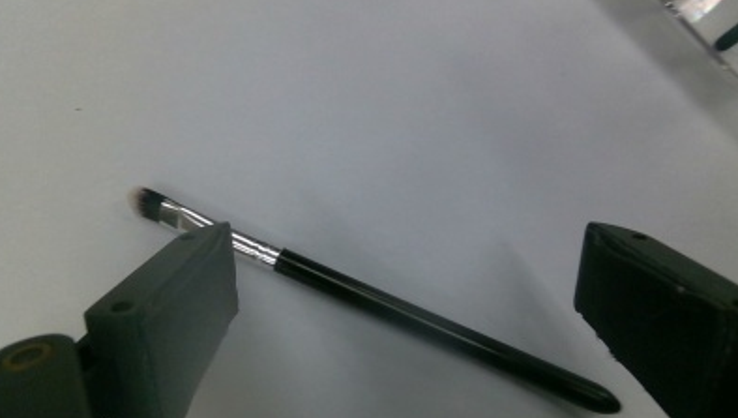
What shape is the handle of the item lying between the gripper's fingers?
Long, thin and rounded
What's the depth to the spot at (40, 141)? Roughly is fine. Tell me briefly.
Close to 0.14 metres.
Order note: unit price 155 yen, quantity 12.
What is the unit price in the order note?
155 yen
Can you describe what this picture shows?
A makeup brush with a black handle and silver ferrule lies on a pale surface between two dark gripper fingers, with part of a clear, shiny object in the top right corner.
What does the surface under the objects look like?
A plain, pale whitish-grey surface
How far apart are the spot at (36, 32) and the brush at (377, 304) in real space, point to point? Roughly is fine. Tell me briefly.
About 0.16 metres apart.
